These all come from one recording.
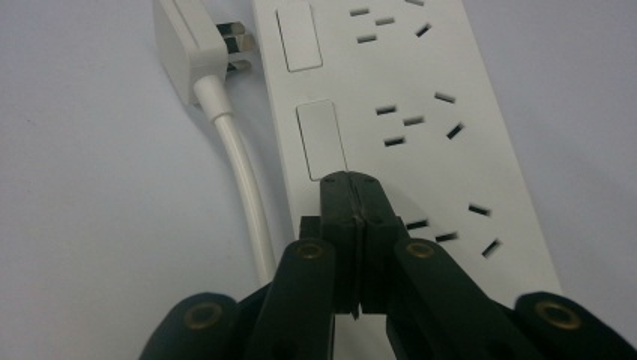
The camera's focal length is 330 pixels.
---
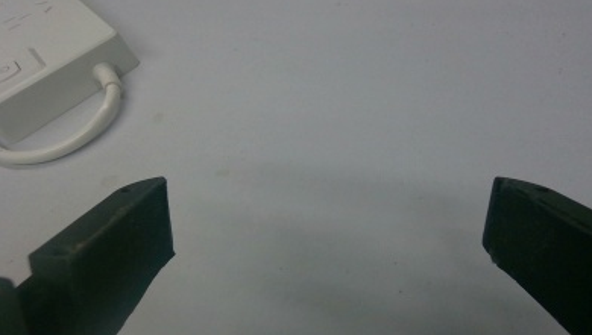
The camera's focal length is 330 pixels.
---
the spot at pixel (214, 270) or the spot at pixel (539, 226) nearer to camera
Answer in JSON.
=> {"estimate": "spot at pixel (539, 226)"}
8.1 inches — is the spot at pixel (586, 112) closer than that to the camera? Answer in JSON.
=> {"estimate": true}
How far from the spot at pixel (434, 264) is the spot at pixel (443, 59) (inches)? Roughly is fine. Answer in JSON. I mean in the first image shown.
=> {"estimate_in": 4}
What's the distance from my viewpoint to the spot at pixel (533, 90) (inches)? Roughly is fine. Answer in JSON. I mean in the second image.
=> {"estimate_in": 6}
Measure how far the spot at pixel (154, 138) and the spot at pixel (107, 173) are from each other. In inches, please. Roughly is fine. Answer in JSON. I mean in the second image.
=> {"estimate_in": 1}
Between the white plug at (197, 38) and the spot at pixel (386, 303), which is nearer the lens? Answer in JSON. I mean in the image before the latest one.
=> {"estimate": "spot at pixel (386, 303)"}
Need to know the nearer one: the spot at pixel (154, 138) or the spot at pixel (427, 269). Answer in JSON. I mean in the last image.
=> {"estimate": "spot at pixel (427, 269)"}
